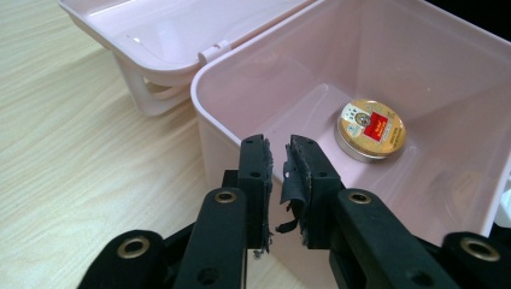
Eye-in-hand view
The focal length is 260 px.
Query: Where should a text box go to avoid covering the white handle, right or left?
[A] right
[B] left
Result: A
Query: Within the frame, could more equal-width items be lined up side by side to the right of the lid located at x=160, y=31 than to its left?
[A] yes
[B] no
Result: A
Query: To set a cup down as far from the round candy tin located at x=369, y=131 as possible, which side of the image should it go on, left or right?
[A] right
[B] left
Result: B
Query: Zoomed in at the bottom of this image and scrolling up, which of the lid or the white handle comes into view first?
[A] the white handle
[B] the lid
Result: A
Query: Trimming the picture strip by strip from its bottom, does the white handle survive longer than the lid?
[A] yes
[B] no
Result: B
